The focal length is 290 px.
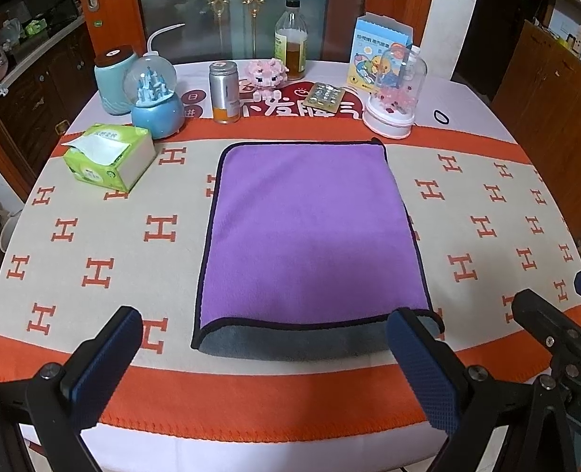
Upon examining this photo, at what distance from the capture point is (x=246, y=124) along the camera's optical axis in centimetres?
51.1

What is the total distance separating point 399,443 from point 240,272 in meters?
0.286

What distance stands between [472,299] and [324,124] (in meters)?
0.402

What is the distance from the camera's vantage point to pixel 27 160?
0.942 m

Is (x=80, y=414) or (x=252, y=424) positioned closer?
(x=80, y=414)

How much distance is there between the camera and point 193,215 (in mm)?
392

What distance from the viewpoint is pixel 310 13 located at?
2.066ft

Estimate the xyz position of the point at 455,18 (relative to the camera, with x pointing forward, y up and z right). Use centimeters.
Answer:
(57.9, 62.9, 51.4)

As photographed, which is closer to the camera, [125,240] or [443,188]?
[125,240]

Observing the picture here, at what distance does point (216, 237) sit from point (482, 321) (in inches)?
15.46

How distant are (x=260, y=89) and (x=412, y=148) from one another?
12.93 inches

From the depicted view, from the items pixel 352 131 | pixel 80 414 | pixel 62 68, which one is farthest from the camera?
pixel 62 68

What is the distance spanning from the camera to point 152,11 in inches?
21.17

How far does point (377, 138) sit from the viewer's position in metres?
0.514

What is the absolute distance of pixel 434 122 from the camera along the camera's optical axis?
586 mm

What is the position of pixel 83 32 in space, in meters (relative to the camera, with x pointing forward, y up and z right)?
(1.194, 1.351, -1.331)

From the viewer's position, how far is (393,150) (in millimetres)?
506
